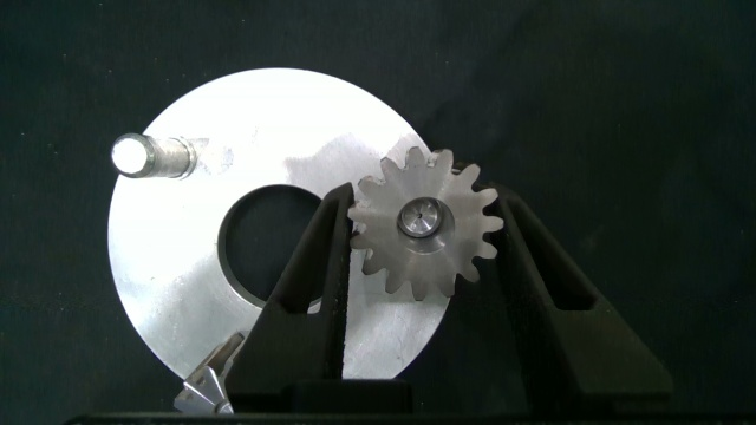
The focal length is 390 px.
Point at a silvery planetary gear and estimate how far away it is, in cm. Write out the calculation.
Position in the image: (423, 218)
Opposite edges: (358, 228), (498, 217)
Size in the image = sqrt((498 - 358)^2 + (228 - 217)^2) = 140 px
Real size: about 3.7 cm
Depth = focal length * real size / size in the image = 390 * 3.7 / 140 = 10.3 cm
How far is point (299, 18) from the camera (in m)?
0.147
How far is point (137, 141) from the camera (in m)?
0.119
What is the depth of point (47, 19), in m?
0.148
